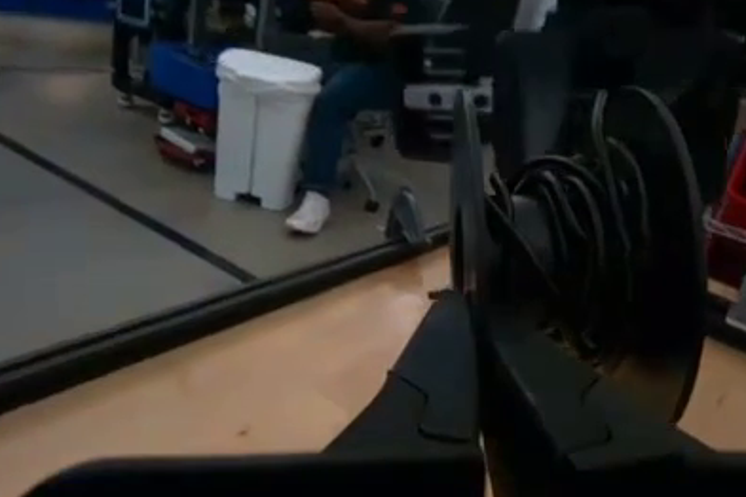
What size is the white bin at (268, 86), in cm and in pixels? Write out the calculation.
True span ≈ 67.1 cm
Edges: (239, 198), (273, 56)
Apparent span = √((273 - 239)² + (198 - 56)²) = 146 px
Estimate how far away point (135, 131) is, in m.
3.531
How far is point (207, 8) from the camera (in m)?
3.384
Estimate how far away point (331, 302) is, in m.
0.502
